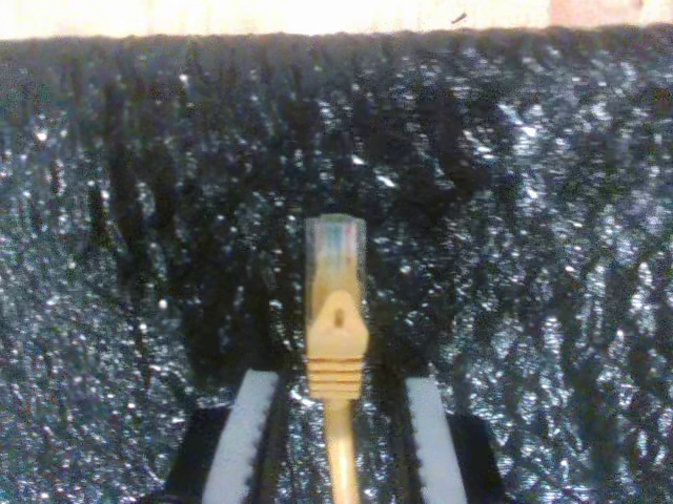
Is distance camera to the point at (82, 22) smaller than 25 cm? Reply YES or NO.
YES
Is distance camera to the black bubble mat at (526, 210) smaller than 20 cm? Reply YES or NO.
YES
Is distance camera to the point at (12, 254) smaller than 7 cm? Reply YES or NO.
NO
Is distance camera to the point at (65, 196) smaller than 20 cm? Reply YES or NO.
YES
Is distance camera to the point at (587, 355) smaller than 20 cm? Reply YES or NO.
YES
Is distance camera to the point at (242, 334) smaller than 20 cm? Reply YES or NO.
YES
